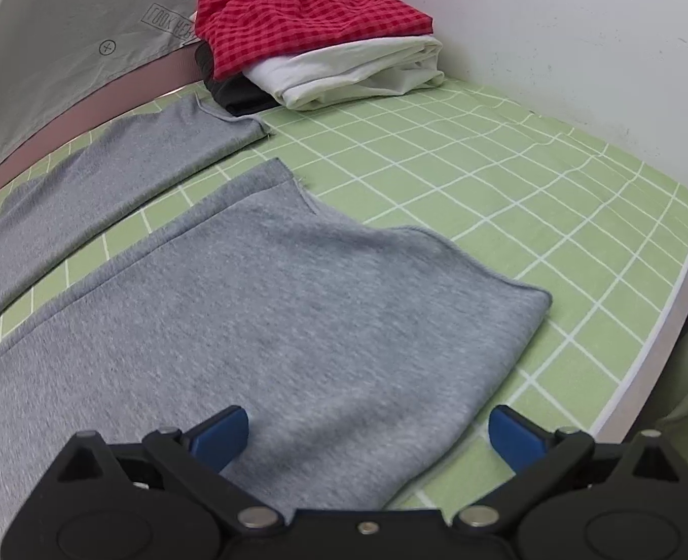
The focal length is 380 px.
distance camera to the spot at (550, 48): 32.8cm
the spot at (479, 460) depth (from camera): 13.7cm
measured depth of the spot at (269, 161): 27.7cm
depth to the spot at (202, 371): 17.3cm
